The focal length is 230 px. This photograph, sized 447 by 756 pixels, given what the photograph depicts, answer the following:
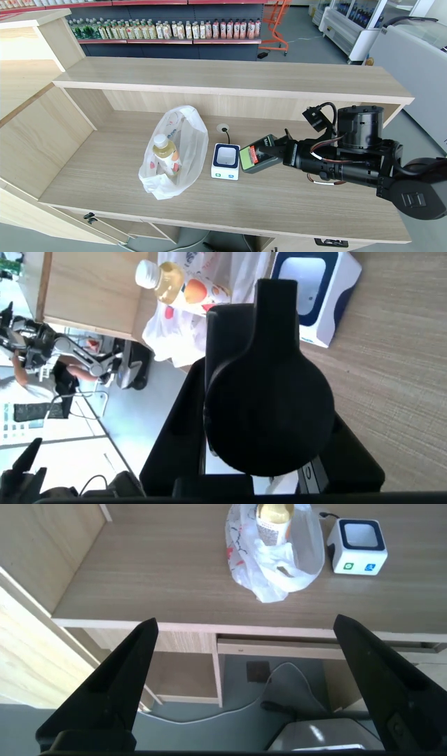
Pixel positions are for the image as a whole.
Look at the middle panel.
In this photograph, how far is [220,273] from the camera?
46.1cm

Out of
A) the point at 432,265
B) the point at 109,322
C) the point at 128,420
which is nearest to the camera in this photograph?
the point at 432,265

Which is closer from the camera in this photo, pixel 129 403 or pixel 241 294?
pixel 241 294

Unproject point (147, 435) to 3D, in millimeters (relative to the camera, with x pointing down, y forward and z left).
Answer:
(521, 2036, 687)

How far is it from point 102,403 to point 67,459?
32.05 inches

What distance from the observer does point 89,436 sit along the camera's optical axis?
2618 millimetres

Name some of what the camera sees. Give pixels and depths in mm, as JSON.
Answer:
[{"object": "bottle", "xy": [168, 283], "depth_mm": 360}, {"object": "white barcode scanner", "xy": [315, 298], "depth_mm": 270}]

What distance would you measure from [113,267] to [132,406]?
6.084 ft

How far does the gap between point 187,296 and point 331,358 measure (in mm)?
247

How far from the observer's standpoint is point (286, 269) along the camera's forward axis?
294mm

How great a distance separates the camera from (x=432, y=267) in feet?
0.798

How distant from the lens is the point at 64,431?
257.4 cm

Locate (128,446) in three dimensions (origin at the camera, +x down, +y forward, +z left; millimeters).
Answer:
(700, 2263, 954)

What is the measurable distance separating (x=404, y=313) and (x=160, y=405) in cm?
186.6

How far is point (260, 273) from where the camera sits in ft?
1.199

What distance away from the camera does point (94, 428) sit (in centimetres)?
274.4

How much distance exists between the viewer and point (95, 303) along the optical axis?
688mm

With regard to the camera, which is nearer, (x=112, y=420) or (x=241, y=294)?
(x=241, y=294)
